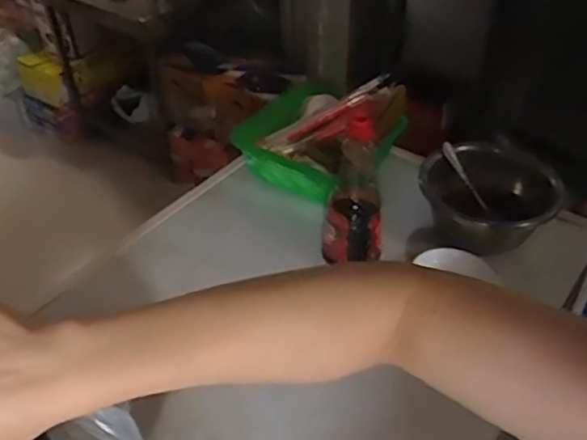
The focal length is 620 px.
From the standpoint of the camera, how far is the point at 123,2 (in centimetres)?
211.8

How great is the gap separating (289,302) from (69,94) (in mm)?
2345

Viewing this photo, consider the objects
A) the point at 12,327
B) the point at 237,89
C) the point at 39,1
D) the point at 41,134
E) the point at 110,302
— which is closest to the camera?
the point at 12,327

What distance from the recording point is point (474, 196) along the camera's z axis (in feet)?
2.804

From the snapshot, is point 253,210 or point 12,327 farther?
point 253,210

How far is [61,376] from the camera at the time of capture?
33.3 cm

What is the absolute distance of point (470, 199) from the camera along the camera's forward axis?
85.5 centimetres

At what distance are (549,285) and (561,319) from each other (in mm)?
607

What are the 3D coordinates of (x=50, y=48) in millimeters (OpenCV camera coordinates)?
(-970, -686, 2487)

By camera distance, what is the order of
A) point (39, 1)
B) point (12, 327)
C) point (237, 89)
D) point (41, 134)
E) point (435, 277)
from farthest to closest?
1. point (41, 134)
2. point (39, 1)
3. point (237, 89)
4. point (435, 277)
5. point (12, 327)

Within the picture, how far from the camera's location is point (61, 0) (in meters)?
2.229

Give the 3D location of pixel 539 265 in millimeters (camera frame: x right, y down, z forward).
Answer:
(342, 63, 866)

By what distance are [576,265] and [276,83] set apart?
4.934 ft

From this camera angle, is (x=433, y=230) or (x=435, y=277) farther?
(x=433, y=230)

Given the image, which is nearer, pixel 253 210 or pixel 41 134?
pixel 253 210

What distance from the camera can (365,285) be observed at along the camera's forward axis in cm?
37.4

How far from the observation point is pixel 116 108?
92.45 inches

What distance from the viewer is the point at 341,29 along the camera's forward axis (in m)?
1.041

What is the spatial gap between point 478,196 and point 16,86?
87.84 inches

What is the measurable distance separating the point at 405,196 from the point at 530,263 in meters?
0.217

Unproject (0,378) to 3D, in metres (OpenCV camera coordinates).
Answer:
(-0.152, 0.082, 0.324)

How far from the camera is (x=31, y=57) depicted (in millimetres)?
2508

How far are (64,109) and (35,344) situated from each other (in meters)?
2.372
